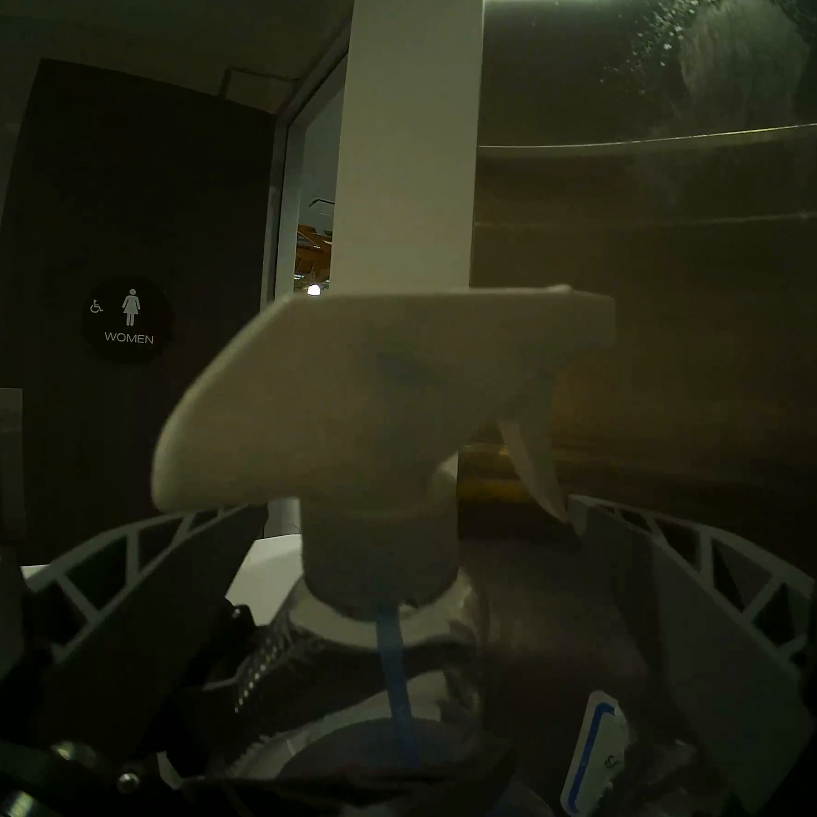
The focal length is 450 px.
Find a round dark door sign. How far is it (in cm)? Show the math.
Position in the image: (127, 317)
Edge pixels: (82, 320), (173, 320)
Size in pixels = 173 - 82 = 91 px
Real size ≈ 29.9 cm
Depth = focal length * real size / size in pixels = 450 * 29.9 / 91 = 147.9 cm
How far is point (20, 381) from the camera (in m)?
1.256
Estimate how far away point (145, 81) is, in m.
1.399
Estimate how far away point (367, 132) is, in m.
0.419
